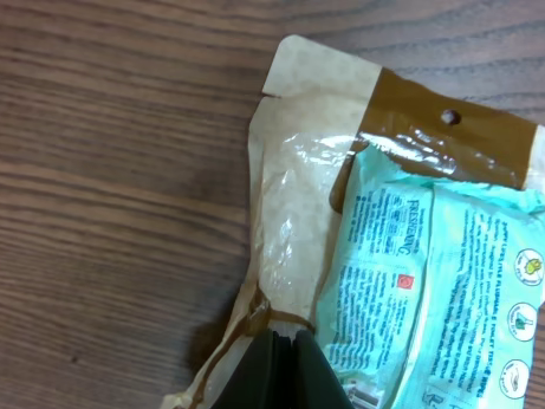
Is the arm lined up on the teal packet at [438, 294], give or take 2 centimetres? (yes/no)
no

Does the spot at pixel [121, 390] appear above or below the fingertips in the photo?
In the photo, the spot at pixel [121, 390] is below the fingertips.

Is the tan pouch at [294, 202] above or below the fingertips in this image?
The tan pouch at [294, 202] appears above the fingertips in the image.

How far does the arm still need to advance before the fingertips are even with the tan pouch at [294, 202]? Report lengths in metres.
Approx. 0.065 metres.

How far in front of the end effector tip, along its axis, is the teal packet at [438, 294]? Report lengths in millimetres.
36 millimetres along the approach axis.

